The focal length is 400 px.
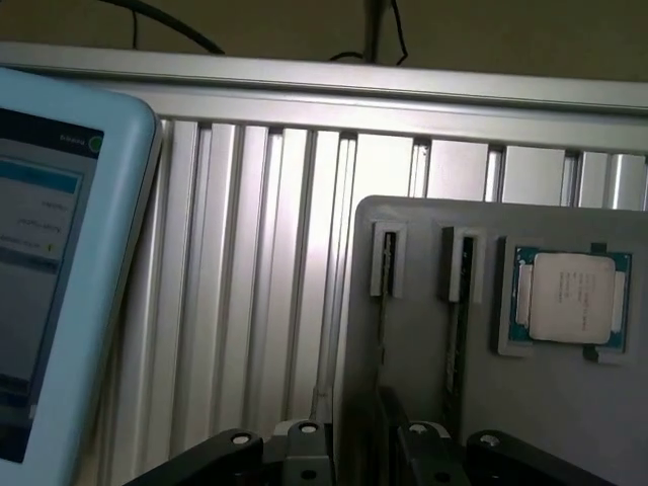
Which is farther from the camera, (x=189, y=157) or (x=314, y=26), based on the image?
(x=314, y=26)

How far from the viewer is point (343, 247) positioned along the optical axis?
21.5cm

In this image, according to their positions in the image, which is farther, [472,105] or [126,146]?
[472,105]

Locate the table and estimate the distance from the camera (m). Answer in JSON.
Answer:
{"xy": [254, 305], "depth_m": 0.218}

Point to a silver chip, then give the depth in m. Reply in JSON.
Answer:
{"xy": [572, 298], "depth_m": 0.188}

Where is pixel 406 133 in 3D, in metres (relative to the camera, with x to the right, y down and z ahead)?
(0.044, -0.061, 0.212)

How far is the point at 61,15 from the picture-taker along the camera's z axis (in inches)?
48.56

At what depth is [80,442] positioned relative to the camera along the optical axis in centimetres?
19.2

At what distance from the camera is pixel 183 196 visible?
0.218m

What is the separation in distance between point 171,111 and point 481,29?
3.666 feet

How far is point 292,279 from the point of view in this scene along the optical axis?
0.706ft

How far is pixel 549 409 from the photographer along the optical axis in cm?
20.2

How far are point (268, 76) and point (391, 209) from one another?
98mm

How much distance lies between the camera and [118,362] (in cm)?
22.0

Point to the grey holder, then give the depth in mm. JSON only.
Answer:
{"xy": [420, 335], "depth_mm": 205}

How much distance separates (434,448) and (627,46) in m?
1.363

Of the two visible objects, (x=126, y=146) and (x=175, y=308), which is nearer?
(x=126, y=146)

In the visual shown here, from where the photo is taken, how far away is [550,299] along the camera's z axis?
7.43 inches

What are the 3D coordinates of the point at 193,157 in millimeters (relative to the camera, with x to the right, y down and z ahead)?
(-71, -50, 218)

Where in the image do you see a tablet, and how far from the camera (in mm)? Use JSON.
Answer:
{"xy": [51, 254], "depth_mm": 191}

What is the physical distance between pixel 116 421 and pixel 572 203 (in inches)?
10.81
